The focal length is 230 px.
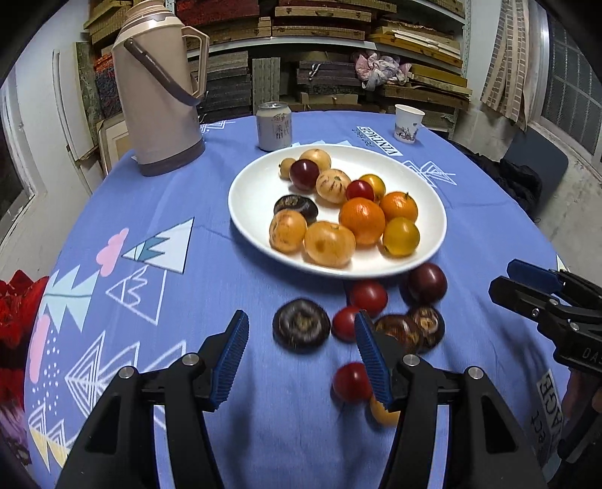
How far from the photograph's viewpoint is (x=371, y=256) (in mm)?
224

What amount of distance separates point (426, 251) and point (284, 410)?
18.4 centimetres

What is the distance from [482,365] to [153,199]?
0.486 meters

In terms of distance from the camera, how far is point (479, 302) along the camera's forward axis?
192mm

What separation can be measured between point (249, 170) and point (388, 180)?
201mm

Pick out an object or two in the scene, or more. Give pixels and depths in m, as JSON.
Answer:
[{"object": "white plate", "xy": [248, 196], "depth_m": 0.271}, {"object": "thermos", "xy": [158, 94], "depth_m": 0.267}, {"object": "dark mangosteen", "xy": [301, 330], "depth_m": 0.163}, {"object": "can", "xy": [274, 126], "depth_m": 0.361}, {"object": "blue tablecloth", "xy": [233, 256], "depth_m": 0.234}]

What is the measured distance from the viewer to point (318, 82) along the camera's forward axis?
107.5cm

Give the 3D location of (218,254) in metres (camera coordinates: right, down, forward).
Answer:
(-0.090, -0.002, 0.237)

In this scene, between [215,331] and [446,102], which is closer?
[215,331]

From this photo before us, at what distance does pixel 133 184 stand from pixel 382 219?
0.454 metres

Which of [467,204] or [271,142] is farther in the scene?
[271,142]

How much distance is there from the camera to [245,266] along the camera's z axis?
0.225 meters

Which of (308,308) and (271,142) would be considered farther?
(271,142)

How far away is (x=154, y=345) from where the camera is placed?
166 mm

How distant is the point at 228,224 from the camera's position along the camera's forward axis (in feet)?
0.875

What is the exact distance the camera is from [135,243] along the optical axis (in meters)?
0.251

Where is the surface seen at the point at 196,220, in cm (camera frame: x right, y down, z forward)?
(-13.6, -4.5, 27.4)

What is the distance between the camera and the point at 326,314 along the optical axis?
174 mm
